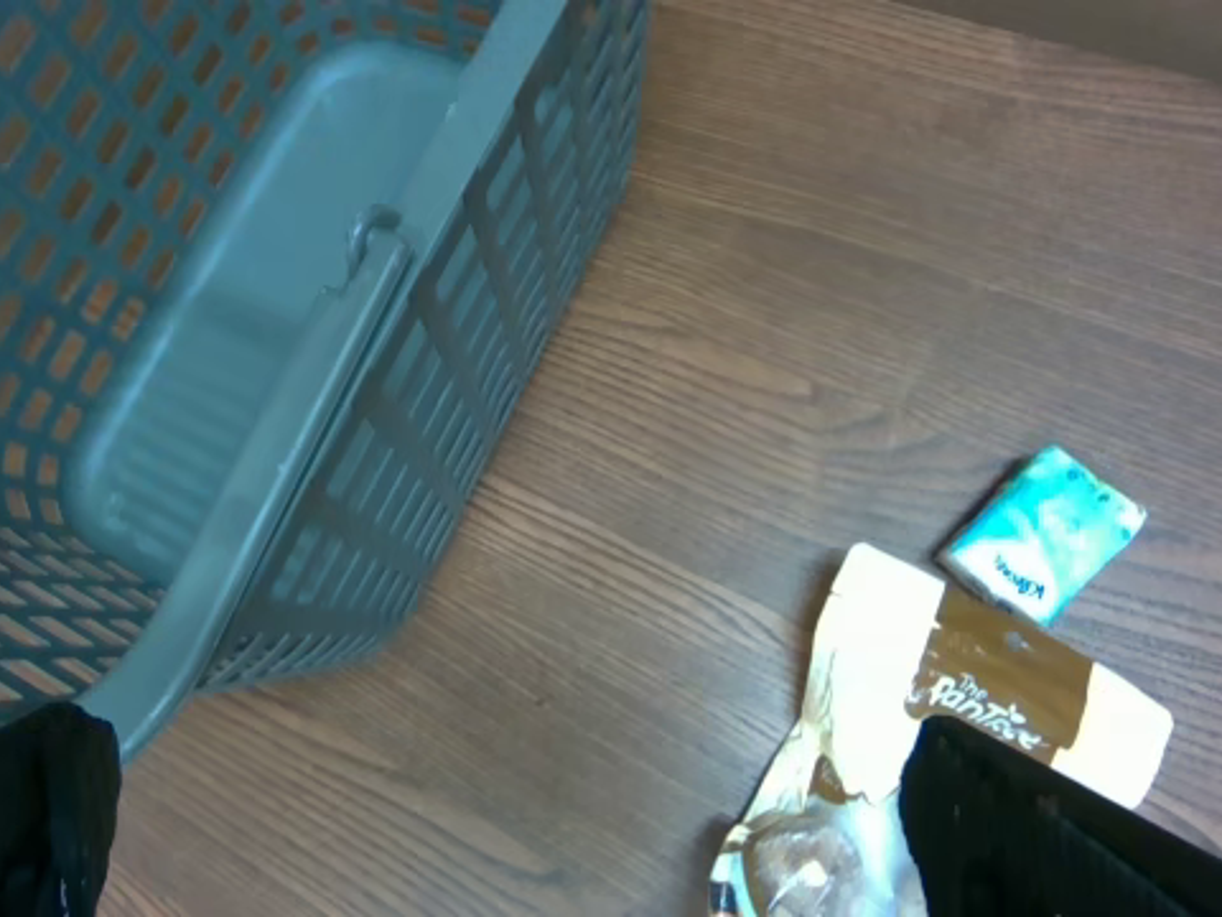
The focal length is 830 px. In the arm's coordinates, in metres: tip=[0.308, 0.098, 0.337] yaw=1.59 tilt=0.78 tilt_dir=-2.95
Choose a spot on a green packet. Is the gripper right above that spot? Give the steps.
Green packet: pixel (1055, 523)
Spot straight below the gripper: (607, 731)
Error right in the picture ≈ 0.210 m
Error up in the picture ≈ 0.093 m
Picture right, in the arm's axes = (cos(yaw), sin(yaw)) = (cos(1.59), sin(1.59)) = (-0.019, 1.000)
Picture up, in the arm's axes = (-sin(yaw), cos(yaw)) = (-1.000, -0.019)
Move = error right · picture right + error up · picture up = 0.210 · (-0.019, 1.000) + 0.093 · (-1.000, -0.019) = (-0.097, 0.208) m
Target = tip + move = (0.308, 0.098) + (-0.097, 0.208) = (0.211, 0.306) m
Length of the move = √((-0.097)² + 0.208²) = 0.230 m
Lined up (within 0.02 m)? 0.230 ≥ 0.02, so no
